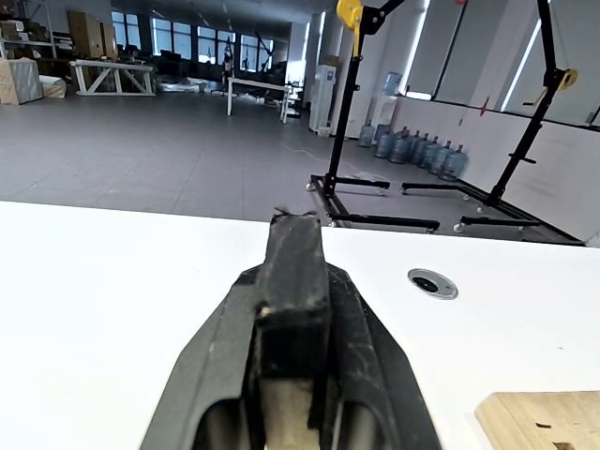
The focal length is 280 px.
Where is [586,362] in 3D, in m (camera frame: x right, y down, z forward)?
(0.273, 0.111, 0.267)

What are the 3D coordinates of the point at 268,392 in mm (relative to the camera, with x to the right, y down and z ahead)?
(-7, 32, 62)

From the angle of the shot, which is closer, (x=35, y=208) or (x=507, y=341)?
(x=507, y=341)

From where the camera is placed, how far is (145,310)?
24.7 cm

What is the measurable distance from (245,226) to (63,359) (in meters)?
0.245

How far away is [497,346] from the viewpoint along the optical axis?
0.271m

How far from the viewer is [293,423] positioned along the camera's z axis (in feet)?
0.212

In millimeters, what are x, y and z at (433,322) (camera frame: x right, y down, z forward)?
(134, 78, 286)

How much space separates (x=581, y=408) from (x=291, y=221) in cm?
25.4

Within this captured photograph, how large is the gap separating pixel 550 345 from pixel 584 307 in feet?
0.404

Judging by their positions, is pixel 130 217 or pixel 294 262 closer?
pixel 294 262

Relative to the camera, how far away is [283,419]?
6.4cm

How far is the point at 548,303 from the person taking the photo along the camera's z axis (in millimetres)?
344

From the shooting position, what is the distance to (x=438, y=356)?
0.249 m

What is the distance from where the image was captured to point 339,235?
41.5cm

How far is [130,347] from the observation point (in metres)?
0.215

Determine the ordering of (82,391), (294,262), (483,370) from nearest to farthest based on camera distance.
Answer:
1. (294,262)
2. (82,391)
3. (483,370)

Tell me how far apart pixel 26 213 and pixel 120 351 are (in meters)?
0.274

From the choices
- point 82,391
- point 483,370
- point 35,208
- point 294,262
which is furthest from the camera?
point 35,208

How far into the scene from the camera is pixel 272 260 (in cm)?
6.7

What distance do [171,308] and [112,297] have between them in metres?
0.054

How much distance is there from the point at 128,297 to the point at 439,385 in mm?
272

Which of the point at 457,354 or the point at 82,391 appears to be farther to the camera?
the point at 457,354
